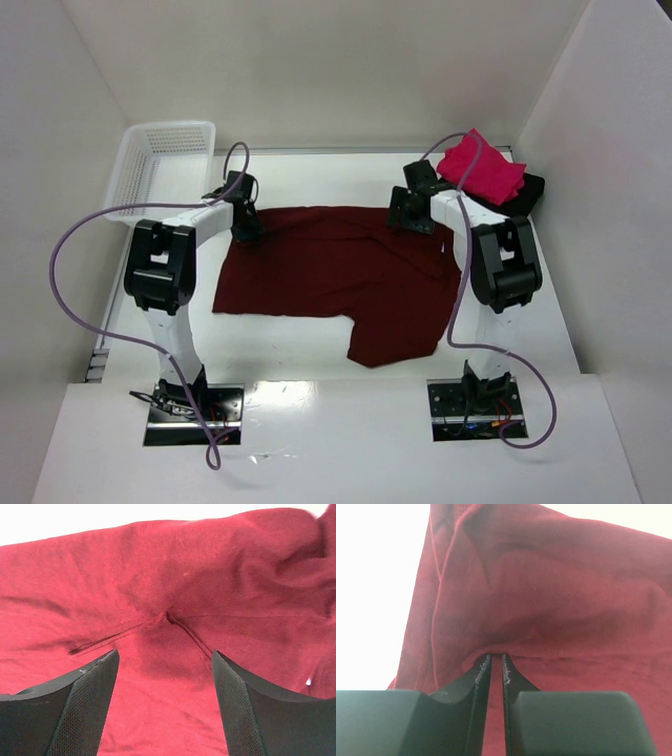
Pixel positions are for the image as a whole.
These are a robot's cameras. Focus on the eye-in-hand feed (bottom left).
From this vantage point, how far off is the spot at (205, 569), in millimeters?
151 mm from the camera.
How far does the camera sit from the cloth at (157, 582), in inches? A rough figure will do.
The depth is 6 in.
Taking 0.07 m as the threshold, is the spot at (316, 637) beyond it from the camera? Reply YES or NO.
YES.
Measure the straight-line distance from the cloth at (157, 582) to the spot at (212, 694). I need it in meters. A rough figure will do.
Roughly 0.11 m in a straight line.
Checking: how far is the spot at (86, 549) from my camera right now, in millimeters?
It's 160 mm away.
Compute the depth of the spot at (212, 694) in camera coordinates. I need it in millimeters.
191 mm from the camera.
